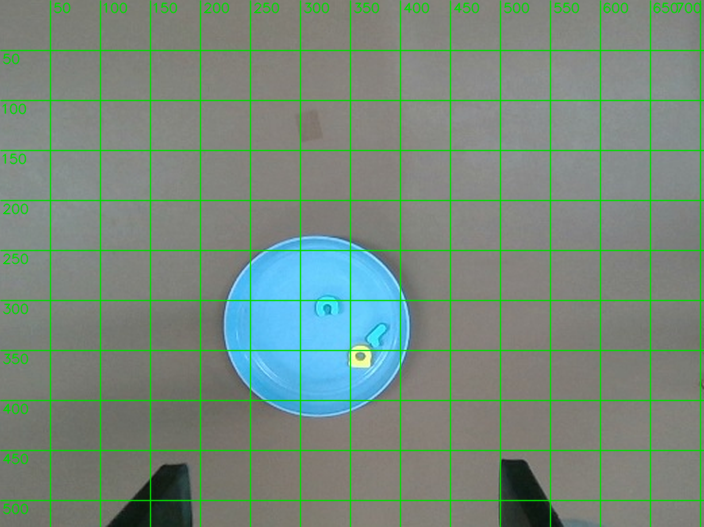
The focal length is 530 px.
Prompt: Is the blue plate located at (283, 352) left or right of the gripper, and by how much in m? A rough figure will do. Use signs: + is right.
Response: -0.10

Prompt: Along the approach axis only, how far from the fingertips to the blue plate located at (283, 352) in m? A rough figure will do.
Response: 0.41

